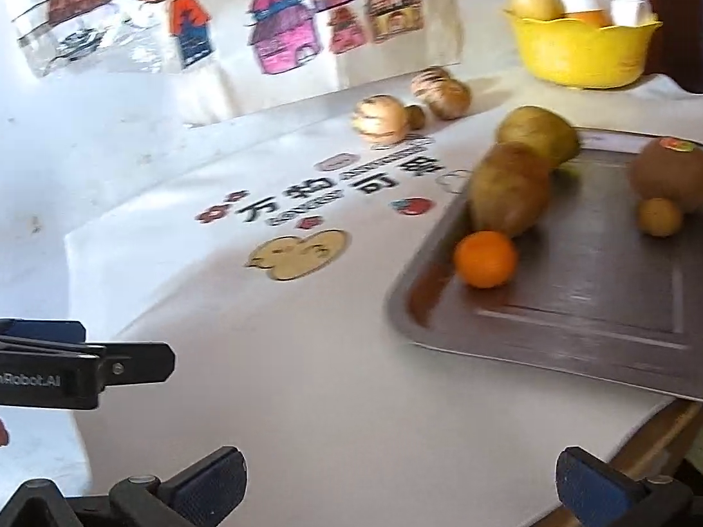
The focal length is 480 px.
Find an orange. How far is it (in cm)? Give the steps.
Location: (486, 259)
Edges: (452, 260), (517, 260)
Size in pixels = 517 - 452 = 65 px
True size ≈ 3.6 cm
Depth = focal length × true size / size in pixels = 480 × 3.6 / 65 = 26.6 cm
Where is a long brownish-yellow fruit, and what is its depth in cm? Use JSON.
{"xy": [510, 188], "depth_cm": 27.3}
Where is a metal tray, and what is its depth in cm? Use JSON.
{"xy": [589, 336], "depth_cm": 22.8}
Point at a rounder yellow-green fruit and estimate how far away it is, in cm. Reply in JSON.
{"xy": [537, 134], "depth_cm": 32.8}
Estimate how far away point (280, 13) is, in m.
0.42
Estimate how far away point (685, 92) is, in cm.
49.9
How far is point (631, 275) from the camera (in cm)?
25.7
